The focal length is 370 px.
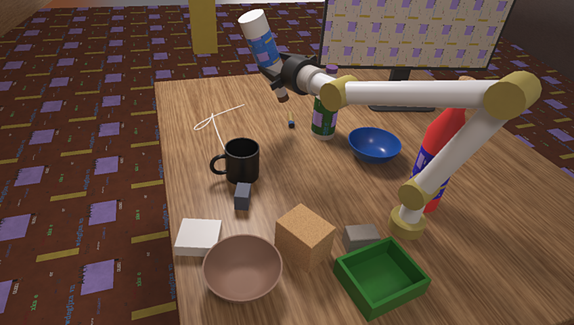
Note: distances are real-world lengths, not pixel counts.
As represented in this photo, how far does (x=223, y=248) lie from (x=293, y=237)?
0.423 ft

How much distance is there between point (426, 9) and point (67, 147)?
2.141 meters

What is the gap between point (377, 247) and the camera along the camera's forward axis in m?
0.689

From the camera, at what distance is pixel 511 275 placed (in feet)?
2.295

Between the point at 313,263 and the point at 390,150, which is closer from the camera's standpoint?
the point at 313,263

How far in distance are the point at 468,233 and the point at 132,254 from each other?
1.432 m

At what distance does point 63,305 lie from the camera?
1.467 meters

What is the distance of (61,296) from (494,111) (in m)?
1.668

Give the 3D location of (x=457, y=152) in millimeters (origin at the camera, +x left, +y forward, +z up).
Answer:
(-276, 600, 16)

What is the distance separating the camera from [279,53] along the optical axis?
35.36 inches

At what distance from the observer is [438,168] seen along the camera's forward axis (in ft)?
2.090

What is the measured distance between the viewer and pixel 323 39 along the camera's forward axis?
1077mm

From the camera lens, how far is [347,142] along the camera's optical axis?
39.96 inches

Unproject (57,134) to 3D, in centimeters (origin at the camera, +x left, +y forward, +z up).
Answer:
(146.6, 235.8, 17.9)

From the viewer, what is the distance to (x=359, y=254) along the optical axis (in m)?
0.673

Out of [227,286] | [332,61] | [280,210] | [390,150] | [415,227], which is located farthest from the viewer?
[332,61]

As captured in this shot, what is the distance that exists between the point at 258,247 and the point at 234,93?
65.5 cm

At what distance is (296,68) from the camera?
758mm

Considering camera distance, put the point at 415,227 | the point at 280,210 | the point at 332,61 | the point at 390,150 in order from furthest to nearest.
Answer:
the point at 332,61 → the point at 390,150 → the point at 280,210 → the point at 415,227

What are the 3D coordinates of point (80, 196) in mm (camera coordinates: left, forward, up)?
(1082, 1940, -179)

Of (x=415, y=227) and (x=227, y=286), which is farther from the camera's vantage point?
(x=415, y=227)

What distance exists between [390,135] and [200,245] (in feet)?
1.874
